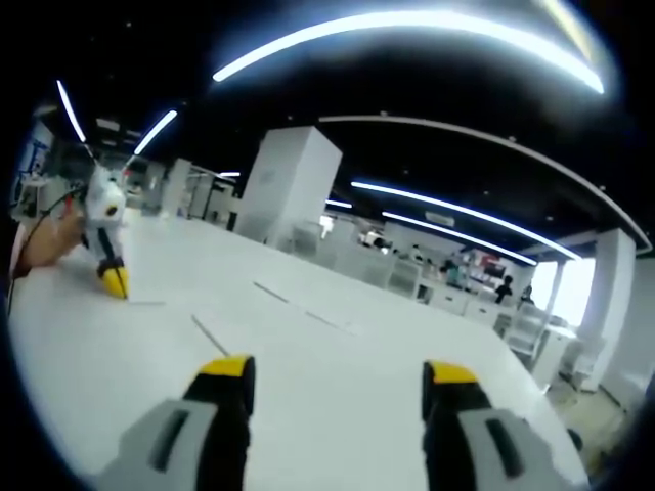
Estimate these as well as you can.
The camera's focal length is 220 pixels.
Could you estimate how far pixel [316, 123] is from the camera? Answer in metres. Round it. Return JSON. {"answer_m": 2.81}
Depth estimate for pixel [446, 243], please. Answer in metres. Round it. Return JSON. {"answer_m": 4.09}
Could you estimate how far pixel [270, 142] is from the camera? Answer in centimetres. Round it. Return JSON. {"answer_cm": 289}
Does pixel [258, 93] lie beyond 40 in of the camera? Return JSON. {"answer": true}
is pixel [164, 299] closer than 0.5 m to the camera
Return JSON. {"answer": true}
